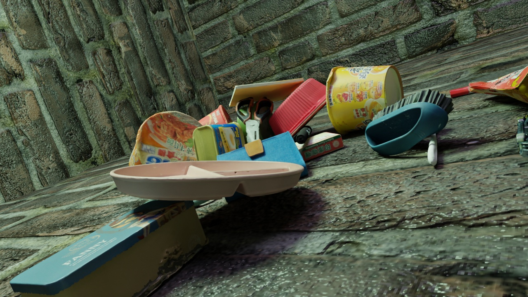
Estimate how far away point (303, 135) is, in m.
0.686
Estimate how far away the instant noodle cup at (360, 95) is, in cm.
72.9
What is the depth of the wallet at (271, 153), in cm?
59.8
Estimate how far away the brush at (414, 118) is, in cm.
51.3
